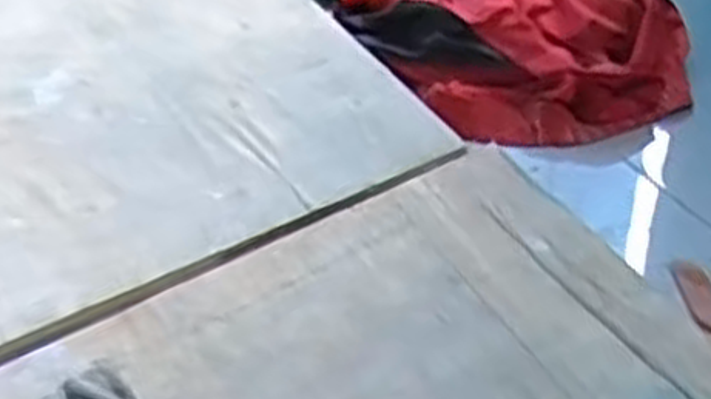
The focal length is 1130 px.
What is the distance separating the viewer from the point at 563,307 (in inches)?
31.91

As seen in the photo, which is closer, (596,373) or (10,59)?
(596,373)

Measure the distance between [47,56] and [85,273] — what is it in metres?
0.27

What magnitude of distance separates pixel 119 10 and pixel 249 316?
0.39 metres

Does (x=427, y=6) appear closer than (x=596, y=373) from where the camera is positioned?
No

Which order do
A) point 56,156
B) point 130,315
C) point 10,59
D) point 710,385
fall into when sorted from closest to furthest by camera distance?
point 710,385 < point 130,315 < point 56,156 < point 10,59

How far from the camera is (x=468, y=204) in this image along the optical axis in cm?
89.5

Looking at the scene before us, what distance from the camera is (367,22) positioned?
114.5 centimetres

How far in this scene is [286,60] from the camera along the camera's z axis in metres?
1.01

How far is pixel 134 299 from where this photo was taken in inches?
32.89

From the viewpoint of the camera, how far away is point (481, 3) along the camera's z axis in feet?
3.62

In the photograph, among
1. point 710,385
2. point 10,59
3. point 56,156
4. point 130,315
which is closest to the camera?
point 710,385

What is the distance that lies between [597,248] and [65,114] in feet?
1.50

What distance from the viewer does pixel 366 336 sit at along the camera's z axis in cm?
80.4

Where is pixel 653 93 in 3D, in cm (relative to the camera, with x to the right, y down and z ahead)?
(29.3, -10.5, 109.0)

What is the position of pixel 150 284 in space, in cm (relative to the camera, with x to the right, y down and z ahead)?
(-14.9, 6.2, 84.0)

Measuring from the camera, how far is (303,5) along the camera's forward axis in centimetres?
106.8

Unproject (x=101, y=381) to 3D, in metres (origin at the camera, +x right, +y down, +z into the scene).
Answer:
(-0.170, 0.122, 0.773)

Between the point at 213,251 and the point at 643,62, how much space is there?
507 millimetres

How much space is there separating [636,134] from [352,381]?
1.515ft

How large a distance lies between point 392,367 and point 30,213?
31.3 centimetres

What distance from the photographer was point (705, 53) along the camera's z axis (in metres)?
1.18
